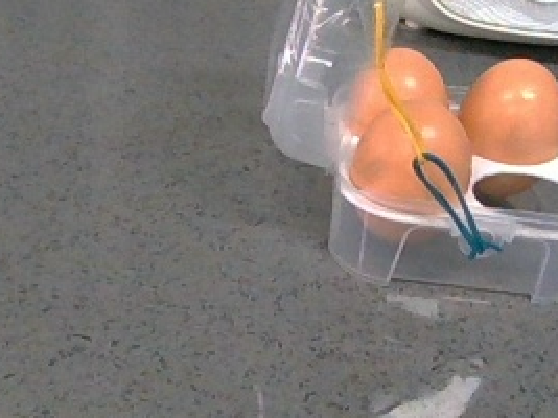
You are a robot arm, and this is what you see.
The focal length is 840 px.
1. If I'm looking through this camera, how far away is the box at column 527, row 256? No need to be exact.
about 31 centimetres
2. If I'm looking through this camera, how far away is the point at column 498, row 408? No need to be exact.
about 28 centimetres
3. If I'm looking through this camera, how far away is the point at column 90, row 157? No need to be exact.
about 38 centimetres
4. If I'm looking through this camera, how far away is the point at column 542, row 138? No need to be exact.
about 35 centimetres
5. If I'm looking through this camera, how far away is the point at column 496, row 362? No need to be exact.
about 29 centimetres
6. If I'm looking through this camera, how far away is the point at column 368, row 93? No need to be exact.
about 32 centimetres
